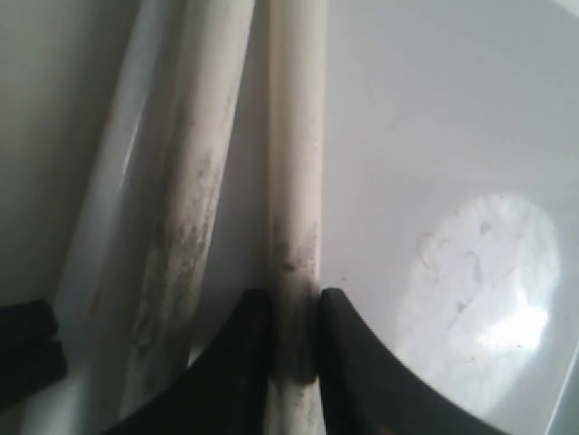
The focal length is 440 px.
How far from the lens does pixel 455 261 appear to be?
0.12 m

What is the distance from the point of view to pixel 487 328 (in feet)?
0.43

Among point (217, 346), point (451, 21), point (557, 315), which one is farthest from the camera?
point (557, 315)

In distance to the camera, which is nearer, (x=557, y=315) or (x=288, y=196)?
(x=288, y=196)

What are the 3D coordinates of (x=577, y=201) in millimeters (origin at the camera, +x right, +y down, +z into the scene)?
(86, 1, 134)

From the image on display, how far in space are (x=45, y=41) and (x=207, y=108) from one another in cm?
3.3

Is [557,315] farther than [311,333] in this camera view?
Yes

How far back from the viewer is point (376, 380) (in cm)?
7.5

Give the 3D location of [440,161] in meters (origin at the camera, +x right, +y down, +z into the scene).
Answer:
(0.040, -0.010, 0.118)

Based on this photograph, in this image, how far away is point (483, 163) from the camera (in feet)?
0.40

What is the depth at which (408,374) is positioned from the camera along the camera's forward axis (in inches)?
3.04

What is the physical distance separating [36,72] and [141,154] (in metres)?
0.02

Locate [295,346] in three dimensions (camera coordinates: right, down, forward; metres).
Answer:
(0.002, 0.035, 0.105)

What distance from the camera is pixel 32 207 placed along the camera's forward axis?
9.1 centimetres

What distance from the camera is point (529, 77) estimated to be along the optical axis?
121 millimetres

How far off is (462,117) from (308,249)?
54 mm

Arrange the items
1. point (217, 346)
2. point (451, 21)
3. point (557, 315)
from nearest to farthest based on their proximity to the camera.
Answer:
1. point (217, 346)
2. point (451, 21)
3. point (557, 315)

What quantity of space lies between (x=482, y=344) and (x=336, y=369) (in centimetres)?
6.9

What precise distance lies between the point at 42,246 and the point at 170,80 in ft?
0.14

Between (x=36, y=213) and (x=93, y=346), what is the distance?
0.03 meters

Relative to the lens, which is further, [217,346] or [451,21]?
[451,21]

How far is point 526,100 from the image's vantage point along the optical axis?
122 mm

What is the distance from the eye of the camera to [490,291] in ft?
0.43
